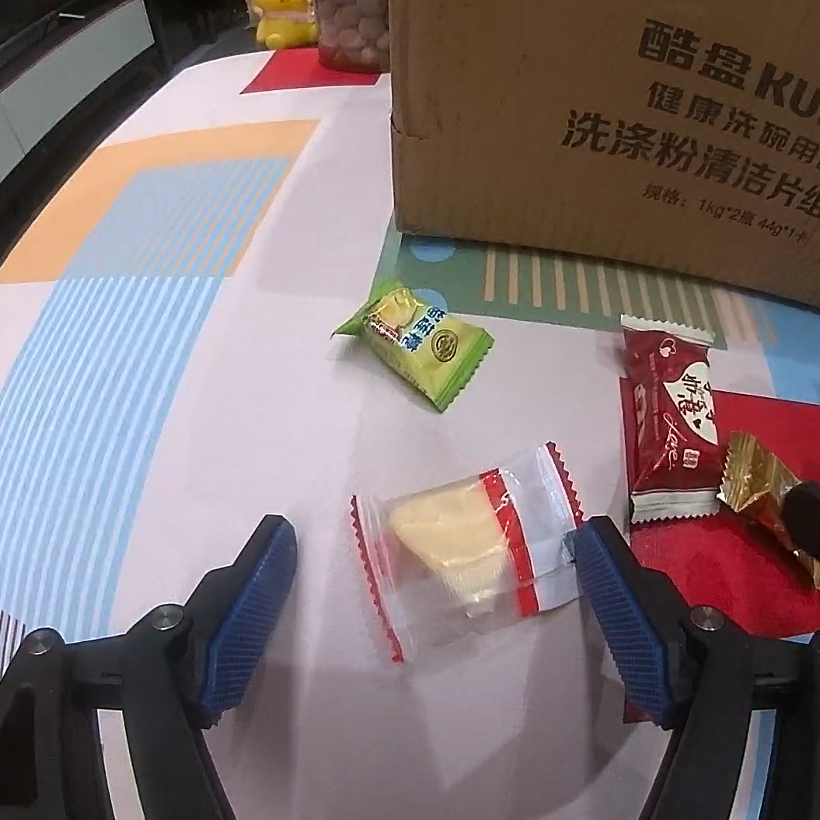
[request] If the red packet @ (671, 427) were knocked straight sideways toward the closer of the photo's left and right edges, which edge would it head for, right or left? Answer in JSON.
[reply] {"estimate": "right"}
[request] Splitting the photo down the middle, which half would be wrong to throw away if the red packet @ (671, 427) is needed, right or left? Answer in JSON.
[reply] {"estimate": "right"}
